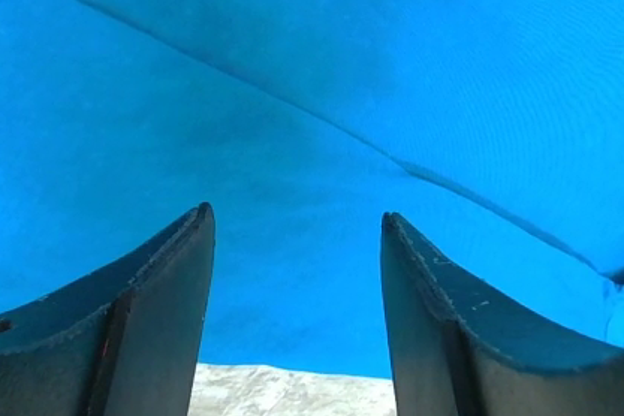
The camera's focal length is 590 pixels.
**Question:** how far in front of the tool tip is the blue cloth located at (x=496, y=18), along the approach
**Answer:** roughly 4.1in

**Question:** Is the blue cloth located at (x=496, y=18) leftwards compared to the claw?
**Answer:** nope

